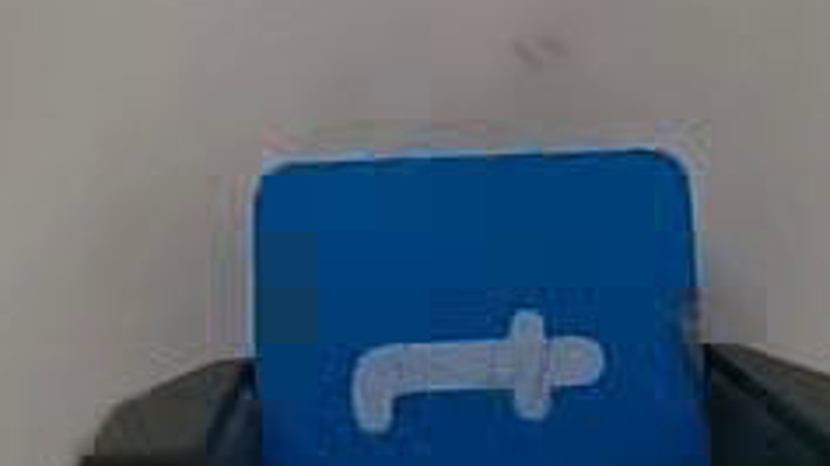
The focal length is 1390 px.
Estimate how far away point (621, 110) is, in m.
0.125
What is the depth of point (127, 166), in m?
0.127
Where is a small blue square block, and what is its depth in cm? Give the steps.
Pixel: (474, 324)
Edges: (260, 385), (694, 370)
Span in pixels = sqrt((694 - 260)^2 + (385 - 370)^2) = 434 px
Actual span: about 3.0 cm
Distance from the camera = focal length * actual span / span in pixels = 1390 * 3.0 / 434 = 9.6 cm
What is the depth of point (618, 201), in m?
0.100
